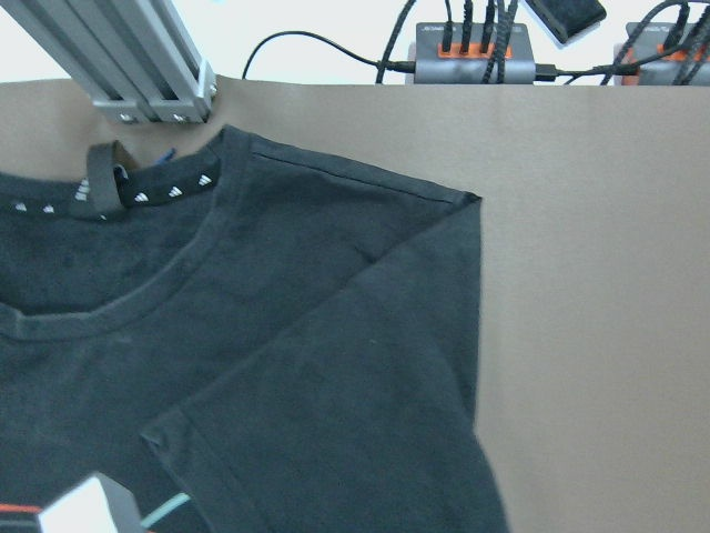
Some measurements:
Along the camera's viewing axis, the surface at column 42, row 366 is 29 cm out.
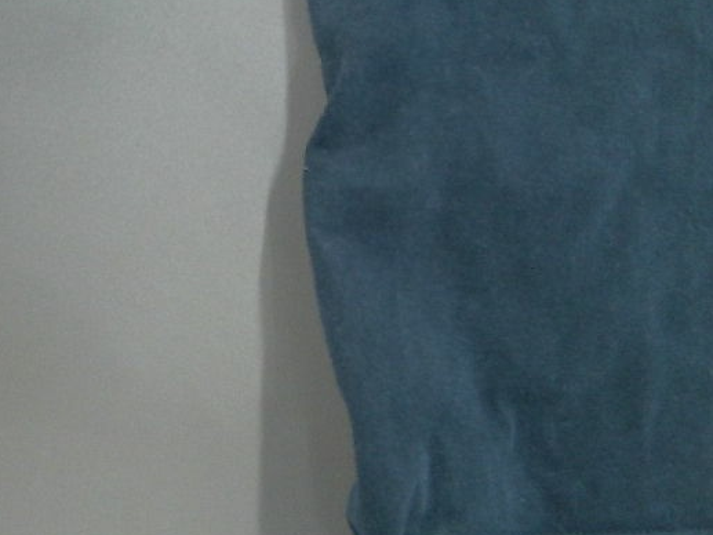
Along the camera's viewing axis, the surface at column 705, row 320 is 20 cm out.
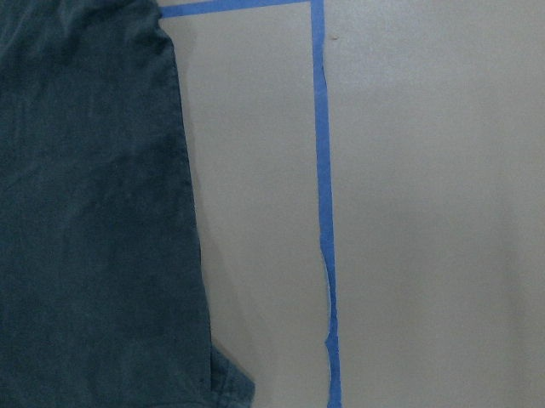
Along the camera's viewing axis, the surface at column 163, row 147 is 30 cm out.
